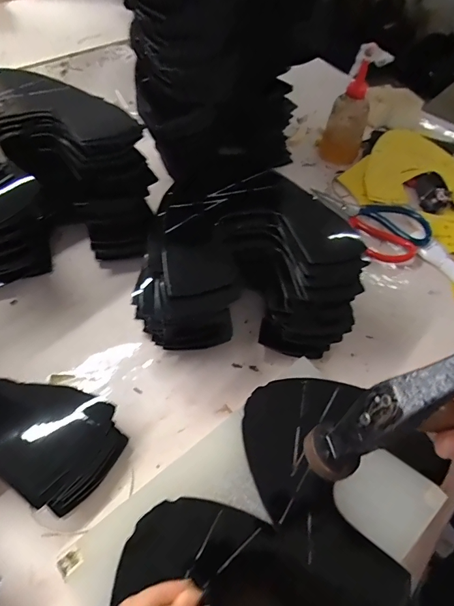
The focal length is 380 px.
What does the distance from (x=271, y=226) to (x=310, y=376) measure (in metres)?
0.155

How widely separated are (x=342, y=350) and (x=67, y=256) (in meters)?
0.350

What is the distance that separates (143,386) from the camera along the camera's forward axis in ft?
1.244

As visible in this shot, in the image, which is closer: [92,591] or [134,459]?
[92,591]

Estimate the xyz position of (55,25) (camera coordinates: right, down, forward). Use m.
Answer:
(-0.290, -0.468, 0.634)

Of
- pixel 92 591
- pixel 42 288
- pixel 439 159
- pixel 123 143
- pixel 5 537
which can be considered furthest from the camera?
pixel 439 159

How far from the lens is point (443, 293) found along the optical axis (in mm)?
480

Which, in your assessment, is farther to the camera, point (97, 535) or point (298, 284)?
point (298, 284)

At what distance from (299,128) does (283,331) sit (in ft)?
1.549

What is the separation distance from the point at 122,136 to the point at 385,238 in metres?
0.360

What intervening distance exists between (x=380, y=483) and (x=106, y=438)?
238 millimetres

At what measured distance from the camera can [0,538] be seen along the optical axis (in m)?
0.296

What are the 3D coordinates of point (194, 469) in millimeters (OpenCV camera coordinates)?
(-28, 142, 322)

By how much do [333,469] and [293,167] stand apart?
1.654 feet

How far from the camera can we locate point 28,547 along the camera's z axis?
29.6 centimetres

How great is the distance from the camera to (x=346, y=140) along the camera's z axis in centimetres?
60.8

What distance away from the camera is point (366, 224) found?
531 millimetres

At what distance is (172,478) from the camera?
316 millimetres

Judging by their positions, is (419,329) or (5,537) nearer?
(5,537)

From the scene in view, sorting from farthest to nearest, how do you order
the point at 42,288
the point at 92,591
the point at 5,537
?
the point at 42,288, the point at 5,537, the point at 92,591

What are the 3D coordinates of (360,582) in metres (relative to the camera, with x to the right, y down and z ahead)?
(0.127, 0.265, 0.357)

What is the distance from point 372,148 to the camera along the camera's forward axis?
63.5 centimetres

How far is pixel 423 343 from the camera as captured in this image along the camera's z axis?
0.438 m
